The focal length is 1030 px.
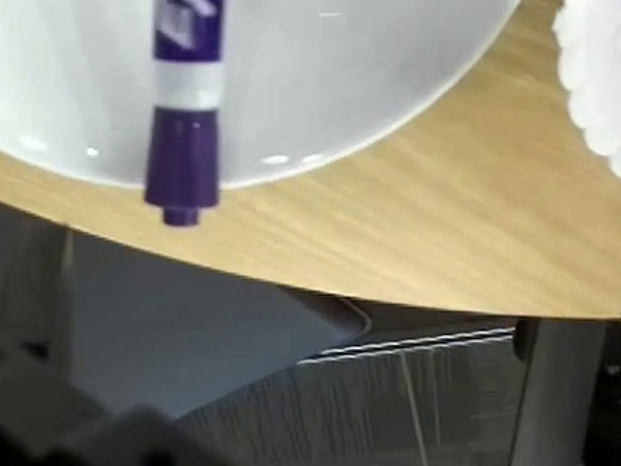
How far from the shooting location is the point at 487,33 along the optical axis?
0.228 m

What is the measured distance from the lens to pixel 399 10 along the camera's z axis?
0.782 feet

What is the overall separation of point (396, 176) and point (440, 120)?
0.084 ft

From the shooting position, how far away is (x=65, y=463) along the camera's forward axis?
91mm

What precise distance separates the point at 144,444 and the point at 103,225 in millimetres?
256

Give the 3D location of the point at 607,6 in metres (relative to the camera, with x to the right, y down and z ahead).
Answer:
(0.055, -0.043, 0.203)

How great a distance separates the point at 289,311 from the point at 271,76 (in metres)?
0.260

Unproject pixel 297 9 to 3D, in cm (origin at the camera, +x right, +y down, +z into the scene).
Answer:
(-0.3, -5.6, 25.7)

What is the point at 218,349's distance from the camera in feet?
1.684

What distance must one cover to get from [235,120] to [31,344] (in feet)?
0.473

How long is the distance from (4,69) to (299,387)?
1.436 meters

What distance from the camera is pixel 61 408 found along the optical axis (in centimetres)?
10.5

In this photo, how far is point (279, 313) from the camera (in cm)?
50.1

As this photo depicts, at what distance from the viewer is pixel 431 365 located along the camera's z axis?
162.4 centimetres

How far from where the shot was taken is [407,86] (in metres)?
0.239

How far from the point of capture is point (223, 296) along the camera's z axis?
485 millimetres

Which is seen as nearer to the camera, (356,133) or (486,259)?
(356,133)

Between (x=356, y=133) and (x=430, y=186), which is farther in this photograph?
(x=430, y=186)

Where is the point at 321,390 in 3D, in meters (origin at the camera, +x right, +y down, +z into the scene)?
(0.013, 0.242, 1.642)
